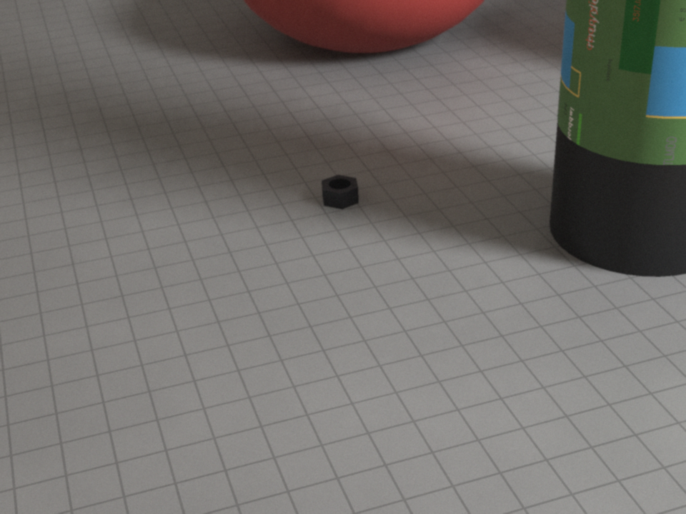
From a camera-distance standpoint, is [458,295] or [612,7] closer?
[612,7]

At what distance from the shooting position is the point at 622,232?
1.064 ft

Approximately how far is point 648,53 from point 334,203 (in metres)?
0.13

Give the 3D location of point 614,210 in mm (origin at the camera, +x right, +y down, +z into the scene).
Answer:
(85, -14, 322)

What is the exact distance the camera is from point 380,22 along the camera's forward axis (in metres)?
0.46

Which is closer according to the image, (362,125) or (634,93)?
(634,93)

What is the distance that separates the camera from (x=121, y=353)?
12.06 inches

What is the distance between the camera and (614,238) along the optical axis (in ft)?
1.07

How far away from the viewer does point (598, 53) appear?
0.30m

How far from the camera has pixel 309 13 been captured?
0.46 m

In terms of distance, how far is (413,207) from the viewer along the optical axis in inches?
14.73

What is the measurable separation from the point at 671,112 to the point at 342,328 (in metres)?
0.12

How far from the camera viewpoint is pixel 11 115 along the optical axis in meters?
0.46

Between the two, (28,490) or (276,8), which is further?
(276,8)

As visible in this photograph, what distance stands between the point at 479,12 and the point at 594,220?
0.826 feet

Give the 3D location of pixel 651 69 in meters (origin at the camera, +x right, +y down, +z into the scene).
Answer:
(0.088, -0.053, 0.294)

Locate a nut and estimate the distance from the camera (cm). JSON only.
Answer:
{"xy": [340, 191], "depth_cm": 37.2}
